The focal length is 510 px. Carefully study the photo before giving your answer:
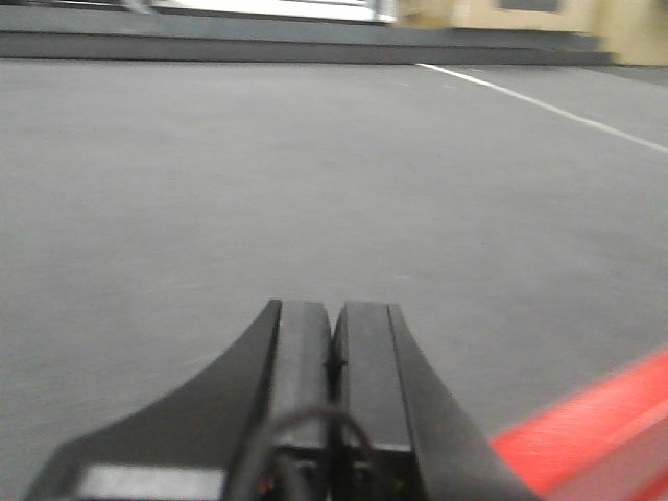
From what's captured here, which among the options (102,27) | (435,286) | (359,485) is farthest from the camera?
(102,27)

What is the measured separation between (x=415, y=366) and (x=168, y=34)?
109.0 centimetres

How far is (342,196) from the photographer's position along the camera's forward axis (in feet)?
1.68

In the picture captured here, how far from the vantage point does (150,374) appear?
0.28 m

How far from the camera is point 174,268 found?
0.37 meters

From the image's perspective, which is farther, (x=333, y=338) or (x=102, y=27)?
(x=102, y=27)

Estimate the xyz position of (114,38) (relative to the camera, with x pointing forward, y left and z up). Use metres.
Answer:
(1.007, 0.396, 0.360)

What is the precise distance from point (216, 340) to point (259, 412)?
23.2 centimetres

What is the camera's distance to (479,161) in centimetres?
64.0

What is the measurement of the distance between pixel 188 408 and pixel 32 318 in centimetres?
28.0

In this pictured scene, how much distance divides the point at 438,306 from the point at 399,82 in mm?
777

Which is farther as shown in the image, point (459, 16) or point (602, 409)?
point (459, 16)

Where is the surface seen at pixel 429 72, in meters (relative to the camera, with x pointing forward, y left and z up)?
(1.176, -0.247, 0.345)

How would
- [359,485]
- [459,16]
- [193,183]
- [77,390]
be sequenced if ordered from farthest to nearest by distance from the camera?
[459,16]
[193,183]
[77,390]
[359,485]

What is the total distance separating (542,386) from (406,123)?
537 millimetres

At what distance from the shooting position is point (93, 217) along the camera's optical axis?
43.0cm

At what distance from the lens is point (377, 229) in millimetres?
452

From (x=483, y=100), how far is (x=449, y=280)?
64.5cm

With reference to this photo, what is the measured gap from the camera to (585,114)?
91.0 cm

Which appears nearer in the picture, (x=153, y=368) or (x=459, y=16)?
(x=153, y=368)

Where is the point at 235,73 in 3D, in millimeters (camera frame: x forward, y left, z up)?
(993, 162, 290)

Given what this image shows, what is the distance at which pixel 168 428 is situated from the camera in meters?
0.07

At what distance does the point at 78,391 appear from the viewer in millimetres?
262
